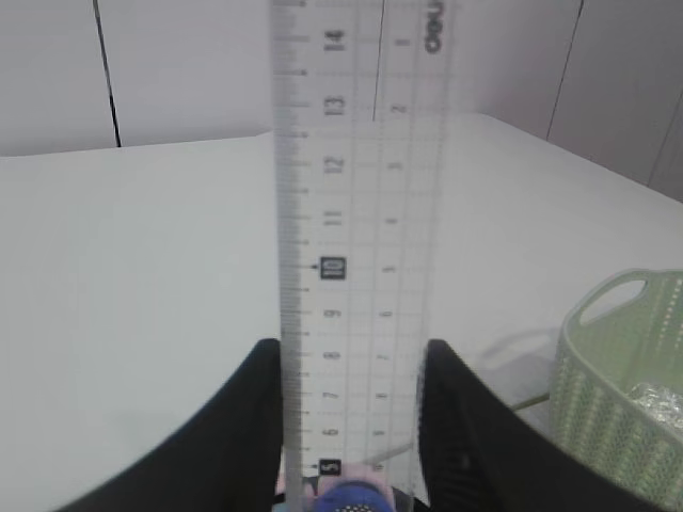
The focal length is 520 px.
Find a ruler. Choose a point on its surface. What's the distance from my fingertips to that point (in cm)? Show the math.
Where the fingertips would meet: pixel (352, 376), depth ≈ 12.0 cm
Ruler: pixel (361, 66), depth ≈ 9.1 cm
Forward = object depth − fingertip depth = 9.1 − 12.0 = -2.9 cm
Right of the fingertips ≈ 0.1 cm
Down from the fingertips ≈ -6.1 cm
Total distance = √(forward² + right² + down²) = √((-2.9)² + 0.1² + (-6.1)²) = 6.8 cm
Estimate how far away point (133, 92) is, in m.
0.728
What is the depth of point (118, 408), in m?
0.336
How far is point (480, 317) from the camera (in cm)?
43.4
